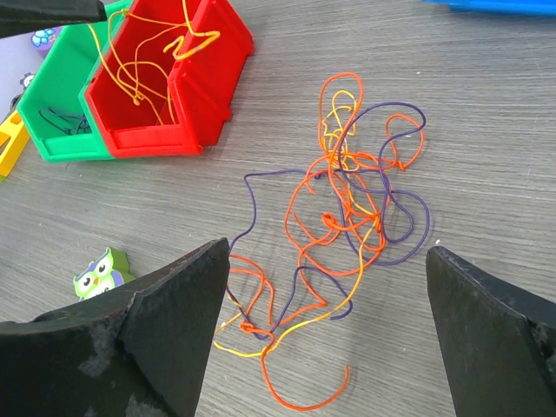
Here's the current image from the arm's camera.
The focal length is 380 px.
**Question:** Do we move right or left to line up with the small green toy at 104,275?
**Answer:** left

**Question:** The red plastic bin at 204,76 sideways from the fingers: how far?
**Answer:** left: 4.6 inches

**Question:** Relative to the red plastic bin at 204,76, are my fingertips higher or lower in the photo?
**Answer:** lower

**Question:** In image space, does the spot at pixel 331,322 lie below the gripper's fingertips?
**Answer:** yes

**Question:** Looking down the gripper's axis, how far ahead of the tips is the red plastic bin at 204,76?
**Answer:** 9.3 inches

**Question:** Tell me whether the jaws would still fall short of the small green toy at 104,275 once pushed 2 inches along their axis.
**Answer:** yes

